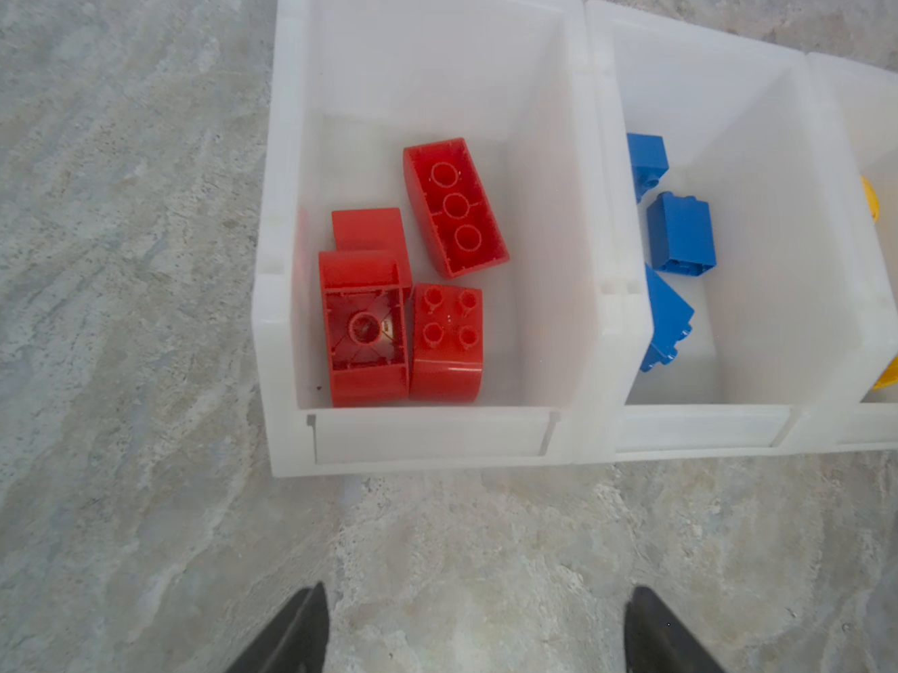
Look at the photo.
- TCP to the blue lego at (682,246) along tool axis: 19 centimeters.
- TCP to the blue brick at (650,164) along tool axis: 20 centimeters.
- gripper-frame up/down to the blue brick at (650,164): 6 centimeters up.
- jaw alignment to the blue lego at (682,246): 12 centimeters to the right; 2 centimeters up.
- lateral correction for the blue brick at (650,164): Right.
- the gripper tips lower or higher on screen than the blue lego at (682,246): Lower.
